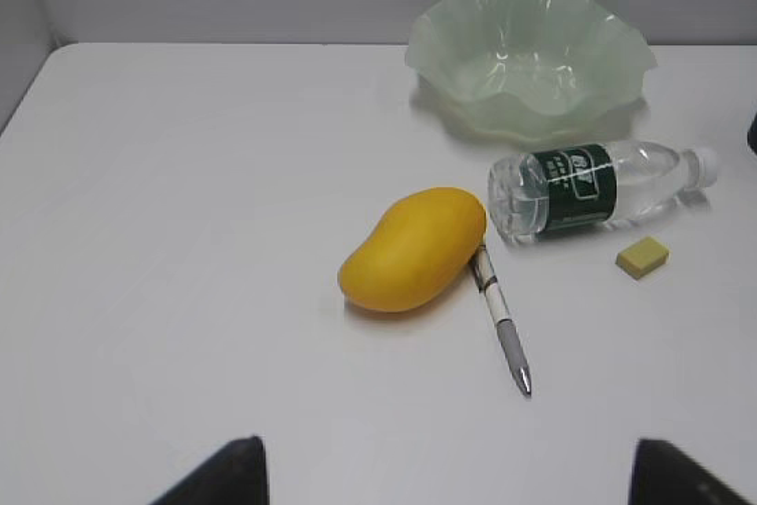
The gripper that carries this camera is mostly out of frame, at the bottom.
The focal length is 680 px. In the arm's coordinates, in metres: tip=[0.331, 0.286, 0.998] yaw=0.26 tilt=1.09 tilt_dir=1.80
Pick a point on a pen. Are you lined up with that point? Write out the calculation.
Pen: pixel (503, 321)
Where the gripper would land, going straight down: below the image
Error right in the image ≈ 0.059 m
Error up in the image ≈ 0.231 m
Image right, in the arm's axes = (cos(yaw), sin(yaw)) = (cos(0.26), sin(0.26)) = (0.966, 0.257)
Image up, in the arm's axes = (-sin(yaw), cos(yaw)) = (-0.257, 0.966)
Move = error right × image right + error up × image up = 0.059 × (0.966, 0.257) + 0.231 × (-0.257, 0.966) = (-0.002, 0.238) m
Target = tip + move = (0.331, 0.286) + (-0.002, 0.238) = (0.329, 0.524) m
Length of the move = √((-0.002)² + 0.238²) = 0.238 m
Lined up (within 0.02 m)? 0.238 ≥ 0.02, so no
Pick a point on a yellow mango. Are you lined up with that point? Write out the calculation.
Yellow mango: pixel (413, 248)
Where the gripper would land, going straight down: below the image
Error right in the image ≈ -0.003 m
Error up in the image ≈ 0.254 m
Image right, in the arm's axes = (cos(yaw), sin(yaw)) = (cos(0.26), sin(0.26)) = (0.966, 0.257)
Image up, in the arm's axes = (-sin(yaw), cos(yaw)) = (-0.257, 0.966)
Move = error right × image right + error up × image up = -0.003 × (0.966, 0.257) + 0.254 × (-0.257, 0.966) = (-0.068, 0.245) m
Target = tip + move = (0.331, 0.286) + (-0.068, 0.245) = (0.263, 0.531) m
Length of the move = √((-0.068)² + 0.245²) = 0.254 m
Lined up (within 0.02 m)? 0.254 ≥ 0.02, so no
